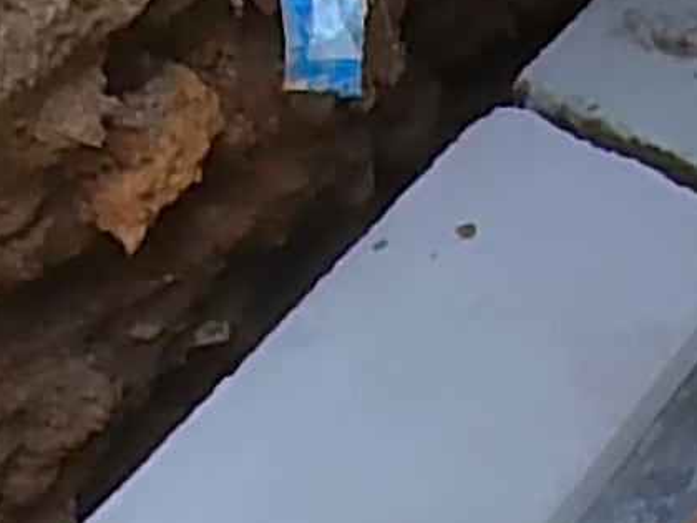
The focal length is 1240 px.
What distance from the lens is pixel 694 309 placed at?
36.4cm

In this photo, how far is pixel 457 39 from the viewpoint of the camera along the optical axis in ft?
1.526

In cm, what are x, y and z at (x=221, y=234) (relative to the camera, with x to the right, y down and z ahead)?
(-4.1, -0.9, 40.1)

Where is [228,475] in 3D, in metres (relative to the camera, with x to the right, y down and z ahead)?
(-0.033, 0.059, 0.339)

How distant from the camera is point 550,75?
418mm

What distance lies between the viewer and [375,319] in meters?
0.366

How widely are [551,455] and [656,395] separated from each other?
7.5cm

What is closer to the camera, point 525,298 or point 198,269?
point 525,298

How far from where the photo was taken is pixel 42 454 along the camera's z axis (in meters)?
0.402

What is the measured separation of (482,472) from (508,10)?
8.29 inches

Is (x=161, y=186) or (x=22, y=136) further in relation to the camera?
(x=161, y=186)

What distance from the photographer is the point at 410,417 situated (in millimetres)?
347

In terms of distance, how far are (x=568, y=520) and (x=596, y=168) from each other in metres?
0.110

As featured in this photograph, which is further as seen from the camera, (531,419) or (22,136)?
(531,419)

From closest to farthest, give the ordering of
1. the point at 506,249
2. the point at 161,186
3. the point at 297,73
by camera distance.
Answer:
the point at 297,73, the point at 161,186, the point at 506,249

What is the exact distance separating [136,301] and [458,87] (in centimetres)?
17.4

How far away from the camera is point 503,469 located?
33.5cm

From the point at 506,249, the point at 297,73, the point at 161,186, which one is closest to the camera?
the point at 297,73

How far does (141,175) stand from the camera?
32.9 centimetres

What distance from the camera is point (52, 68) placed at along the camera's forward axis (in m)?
0.288

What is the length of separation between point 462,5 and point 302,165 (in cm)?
9.7

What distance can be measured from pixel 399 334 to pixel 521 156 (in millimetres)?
77

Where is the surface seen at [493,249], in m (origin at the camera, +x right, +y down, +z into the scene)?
(0.044, -0.004, 0.378)
